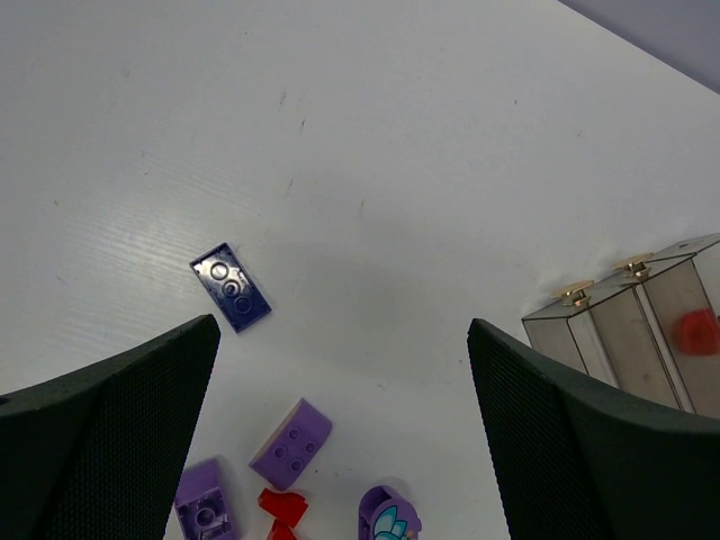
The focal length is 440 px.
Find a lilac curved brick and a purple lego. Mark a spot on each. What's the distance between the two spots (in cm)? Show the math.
Lilac curved brick: at (388, 516), depth: about 32.0 cm
Purple lego: at (296, 441), depth: about 31.9 cm
Difference in the image plane: about 8.8 cm
Depth difference = 32.0 - 31.9 = 0.1 cm
Distance = sqrt(difference in the image plane^2 + depth difference^2) = sqrt(8.8^2 + 0.1^2) = 8.8 cm
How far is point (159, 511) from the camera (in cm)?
10.9
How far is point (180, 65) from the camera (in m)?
0.352
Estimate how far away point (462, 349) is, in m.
0.387
